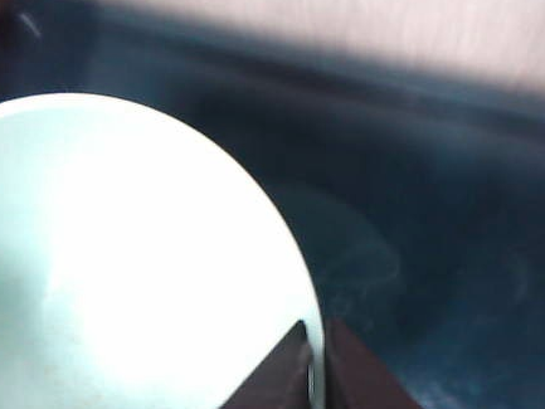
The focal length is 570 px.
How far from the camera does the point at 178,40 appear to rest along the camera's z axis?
0.20 meters

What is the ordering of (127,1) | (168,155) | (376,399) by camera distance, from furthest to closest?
(127,1) > (168,155) > (376,399)

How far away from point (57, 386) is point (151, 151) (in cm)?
8.2

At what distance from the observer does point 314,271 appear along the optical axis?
18.3 cm

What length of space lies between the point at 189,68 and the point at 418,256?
0.337ft

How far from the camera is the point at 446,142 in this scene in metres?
0.17

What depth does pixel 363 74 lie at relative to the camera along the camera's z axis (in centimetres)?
18.2

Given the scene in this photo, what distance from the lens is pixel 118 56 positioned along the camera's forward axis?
213 mm

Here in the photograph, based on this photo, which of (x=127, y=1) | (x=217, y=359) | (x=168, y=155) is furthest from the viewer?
(x=127, y=1)

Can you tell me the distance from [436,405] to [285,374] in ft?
0.30

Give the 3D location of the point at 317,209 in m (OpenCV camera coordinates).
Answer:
(0.015, 0.002, 0.184)

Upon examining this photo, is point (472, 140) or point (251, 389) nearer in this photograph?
point (251, 389)

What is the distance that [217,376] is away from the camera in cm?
16.7

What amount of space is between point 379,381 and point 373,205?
0.09 metres

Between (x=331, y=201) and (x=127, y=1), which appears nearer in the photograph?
(x=331, y=201)

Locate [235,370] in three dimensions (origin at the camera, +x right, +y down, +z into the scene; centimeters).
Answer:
(-1.0, 4.8, 16.4)

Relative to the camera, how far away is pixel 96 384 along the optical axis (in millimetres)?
177

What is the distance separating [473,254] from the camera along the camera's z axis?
16.7cm

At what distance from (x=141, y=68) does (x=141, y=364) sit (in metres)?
0.10

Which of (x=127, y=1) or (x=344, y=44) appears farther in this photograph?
(x=127, y=1)

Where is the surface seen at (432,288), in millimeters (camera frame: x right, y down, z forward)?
(49, 26, 170)

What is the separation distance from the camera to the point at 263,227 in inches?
4.76

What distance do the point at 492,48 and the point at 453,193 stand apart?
47 millimetres
